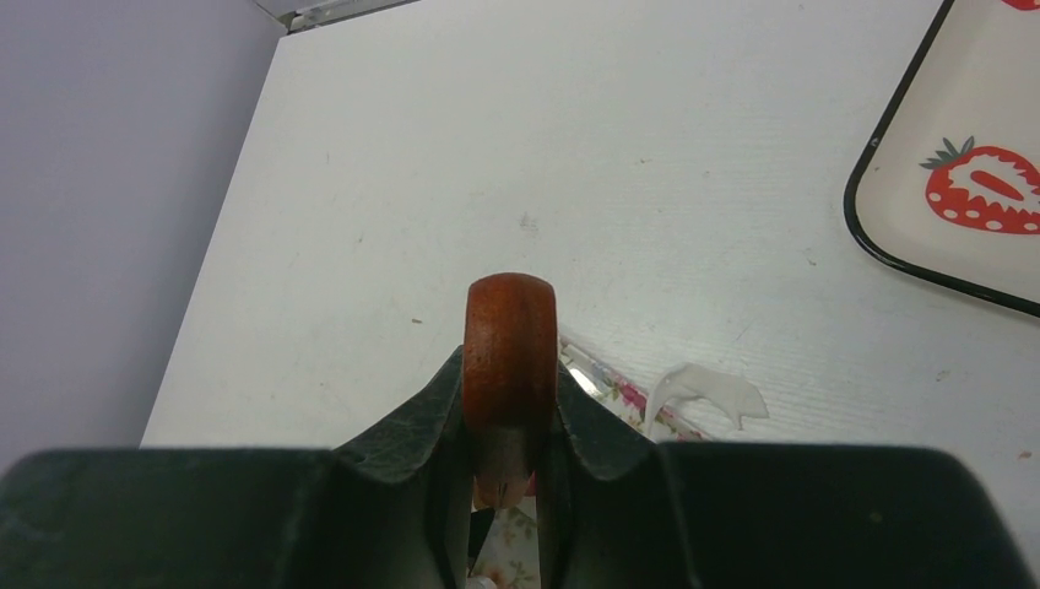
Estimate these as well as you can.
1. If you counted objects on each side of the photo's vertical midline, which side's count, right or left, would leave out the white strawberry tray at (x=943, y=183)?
left
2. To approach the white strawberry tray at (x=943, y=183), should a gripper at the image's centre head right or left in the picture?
right
